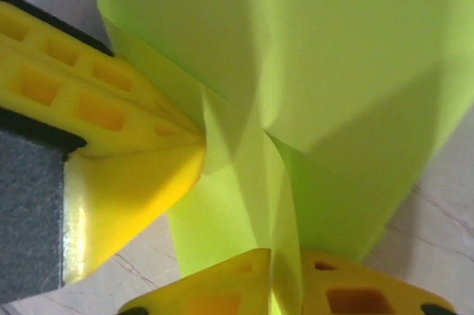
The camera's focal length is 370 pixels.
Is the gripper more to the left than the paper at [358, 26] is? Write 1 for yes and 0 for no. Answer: 1
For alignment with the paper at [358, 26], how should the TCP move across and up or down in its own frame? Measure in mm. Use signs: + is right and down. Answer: (14, -59)
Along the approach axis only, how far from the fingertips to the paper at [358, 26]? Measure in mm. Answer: 6
